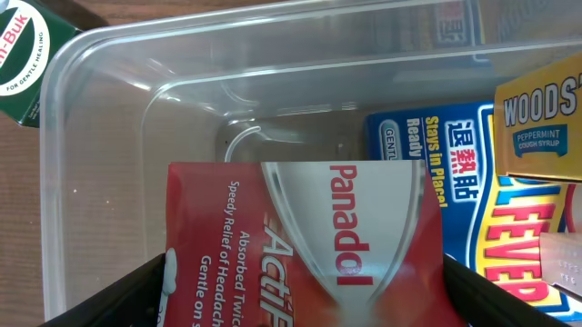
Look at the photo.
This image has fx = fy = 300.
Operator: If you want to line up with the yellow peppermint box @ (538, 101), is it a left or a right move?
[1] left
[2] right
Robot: [2]
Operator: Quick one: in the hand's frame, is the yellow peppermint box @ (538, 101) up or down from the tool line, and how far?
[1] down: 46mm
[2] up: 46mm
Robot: [2]
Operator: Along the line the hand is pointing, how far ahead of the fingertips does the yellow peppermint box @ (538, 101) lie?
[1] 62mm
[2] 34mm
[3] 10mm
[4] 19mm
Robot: [2]
